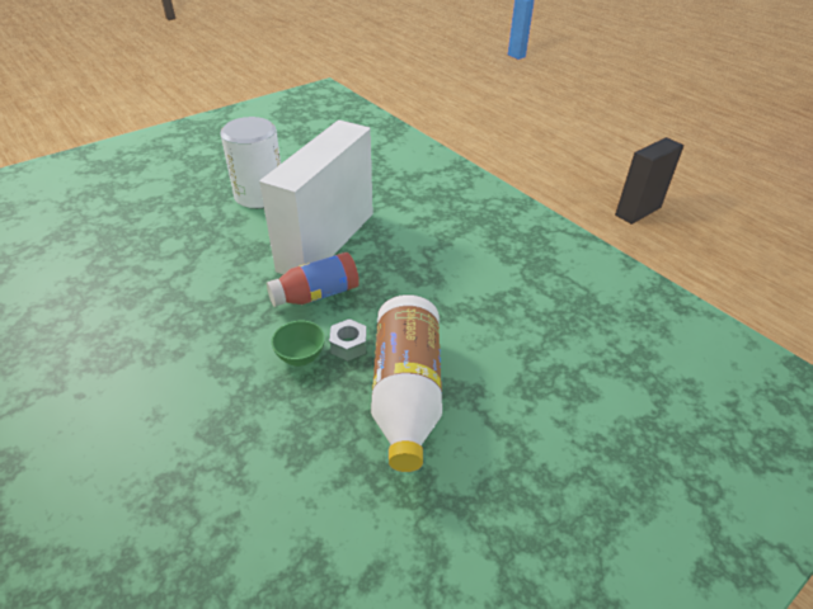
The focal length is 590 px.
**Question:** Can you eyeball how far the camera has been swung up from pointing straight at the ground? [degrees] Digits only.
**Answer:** 47

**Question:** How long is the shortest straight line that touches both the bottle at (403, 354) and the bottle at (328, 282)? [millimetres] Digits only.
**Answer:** 78

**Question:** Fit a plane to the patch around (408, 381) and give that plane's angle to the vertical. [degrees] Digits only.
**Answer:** 88

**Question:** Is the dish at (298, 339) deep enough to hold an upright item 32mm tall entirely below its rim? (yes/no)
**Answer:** No.

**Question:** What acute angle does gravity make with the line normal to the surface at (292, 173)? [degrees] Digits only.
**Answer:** 0

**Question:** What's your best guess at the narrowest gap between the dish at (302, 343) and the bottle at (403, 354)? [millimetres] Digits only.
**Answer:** 57

